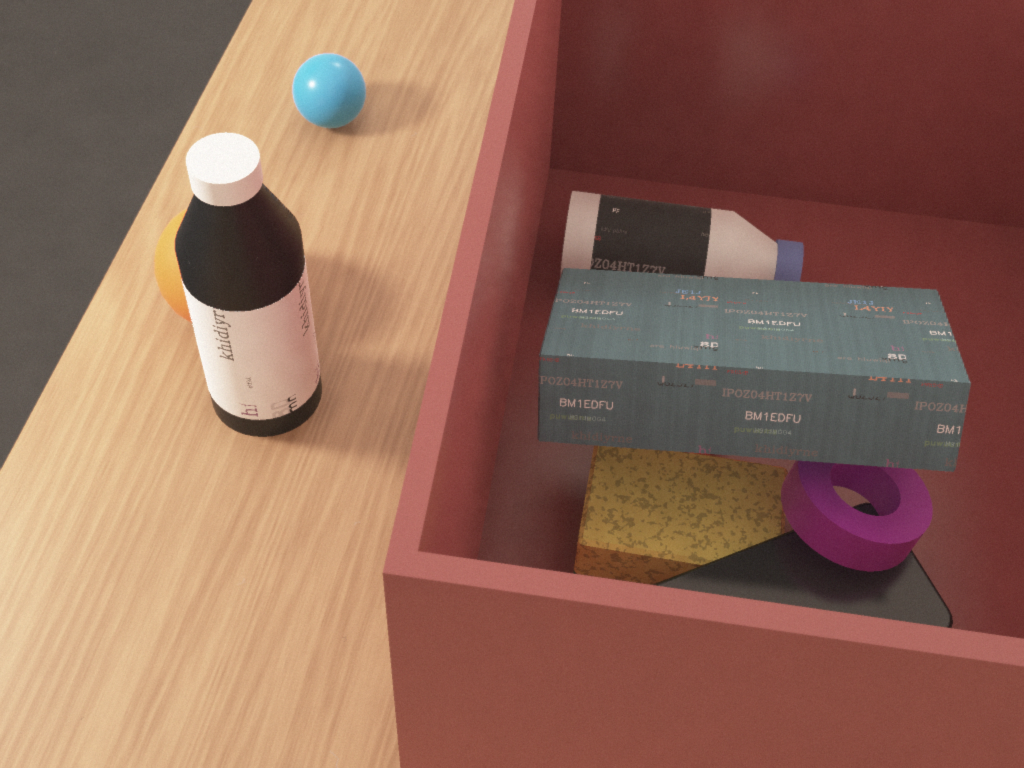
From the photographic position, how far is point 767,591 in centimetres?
58.2

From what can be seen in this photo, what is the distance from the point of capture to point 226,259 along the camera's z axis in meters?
0.58

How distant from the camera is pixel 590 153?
0.78 meters

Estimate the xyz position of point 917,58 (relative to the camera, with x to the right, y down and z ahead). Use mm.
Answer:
(206, -165, 694)

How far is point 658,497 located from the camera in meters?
0.62

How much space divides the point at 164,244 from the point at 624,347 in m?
0.26

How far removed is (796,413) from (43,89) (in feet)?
4.77

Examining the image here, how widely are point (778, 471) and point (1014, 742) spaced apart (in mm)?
226

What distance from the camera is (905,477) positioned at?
23.30 inches

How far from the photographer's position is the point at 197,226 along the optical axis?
0.58m

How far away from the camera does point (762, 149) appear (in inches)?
29.80

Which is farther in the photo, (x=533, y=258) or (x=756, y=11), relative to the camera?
(x=533, y=258)

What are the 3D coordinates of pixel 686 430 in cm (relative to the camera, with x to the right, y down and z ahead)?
(7.0, 1.9, 54.7)

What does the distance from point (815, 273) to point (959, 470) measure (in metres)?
0.14

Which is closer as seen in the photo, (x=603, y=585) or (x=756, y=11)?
(x=603, y=585)

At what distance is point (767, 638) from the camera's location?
383mm

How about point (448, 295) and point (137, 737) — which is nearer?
point (448, 295)
